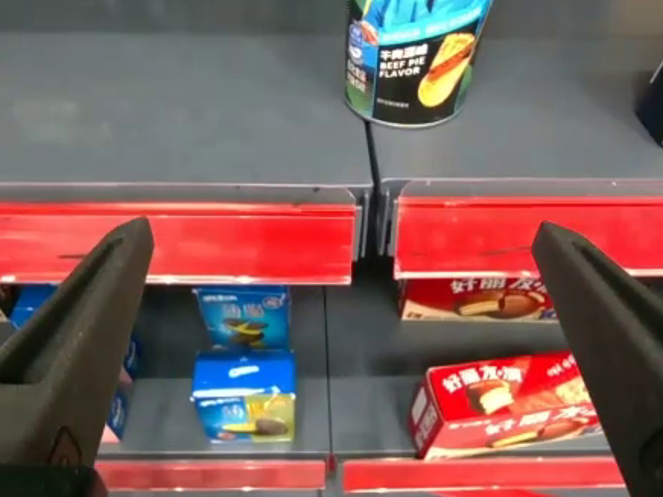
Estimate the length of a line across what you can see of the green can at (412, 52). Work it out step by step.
True size ≈ 6.2 cm
Edges: (347, 52), (475, 52)
Size in pixels = 475 − 347 = 128 px
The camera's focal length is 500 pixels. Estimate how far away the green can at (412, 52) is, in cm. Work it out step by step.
Distance = focal length × true size ÷ size in pixels = 500 × 6.2 ÷ 128 = 24.2 cm
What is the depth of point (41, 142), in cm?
25.4
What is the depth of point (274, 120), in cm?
26.6
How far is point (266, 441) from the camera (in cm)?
56.3
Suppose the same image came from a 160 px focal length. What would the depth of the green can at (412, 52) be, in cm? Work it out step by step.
Distance = focal length × true size ÷ size in pixels = 160 × 6.2 ÷ 128 = 7.8 cm
